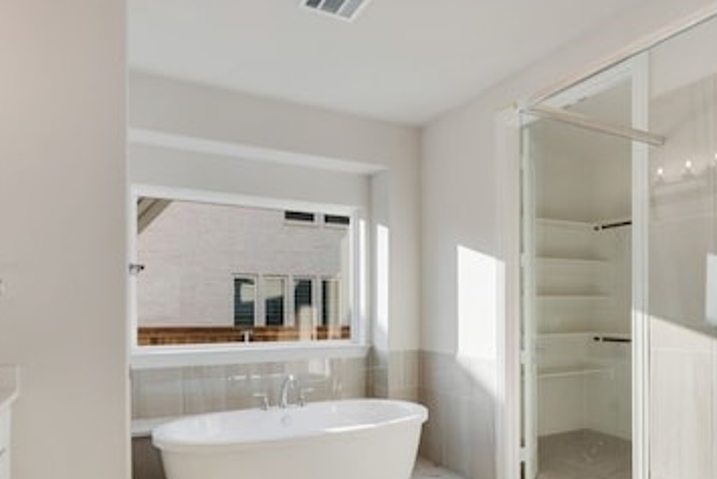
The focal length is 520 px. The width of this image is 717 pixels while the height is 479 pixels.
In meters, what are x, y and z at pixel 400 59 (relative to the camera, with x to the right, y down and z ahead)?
(0.26, -1.00, 3.13)

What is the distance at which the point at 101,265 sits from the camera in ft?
7.79

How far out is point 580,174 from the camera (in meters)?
3.10

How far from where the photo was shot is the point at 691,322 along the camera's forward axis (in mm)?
2016

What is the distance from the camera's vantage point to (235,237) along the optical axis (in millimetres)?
3864

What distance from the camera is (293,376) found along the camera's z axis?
3.72 m

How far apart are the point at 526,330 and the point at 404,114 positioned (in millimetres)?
1818

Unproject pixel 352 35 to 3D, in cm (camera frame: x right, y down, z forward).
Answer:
(-2, -104, 291)

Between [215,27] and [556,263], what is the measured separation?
7.65ft

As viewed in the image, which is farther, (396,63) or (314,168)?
(314,168)

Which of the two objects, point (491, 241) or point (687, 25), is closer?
point (687, 25)

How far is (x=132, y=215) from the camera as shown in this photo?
3.57 m

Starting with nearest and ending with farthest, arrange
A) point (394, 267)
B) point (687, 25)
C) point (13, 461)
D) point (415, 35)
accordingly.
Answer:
point (687, 25)
point (13, 461)
point (415, 35)
point (394, 267)

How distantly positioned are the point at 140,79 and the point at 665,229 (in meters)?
3.02

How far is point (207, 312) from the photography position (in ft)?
12.2

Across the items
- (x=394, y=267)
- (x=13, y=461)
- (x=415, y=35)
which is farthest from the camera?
(x=394, y=267)

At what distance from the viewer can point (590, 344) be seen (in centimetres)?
293

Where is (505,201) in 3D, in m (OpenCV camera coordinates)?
(0.94, -0.22, 3.27)

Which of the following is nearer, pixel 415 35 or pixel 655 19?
pixel 655 19

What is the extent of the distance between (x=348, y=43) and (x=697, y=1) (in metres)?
1.65

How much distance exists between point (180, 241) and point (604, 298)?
2799mm

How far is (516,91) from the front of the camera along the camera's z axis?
327 cm

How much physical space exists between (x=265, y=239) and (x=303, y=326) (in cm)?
73
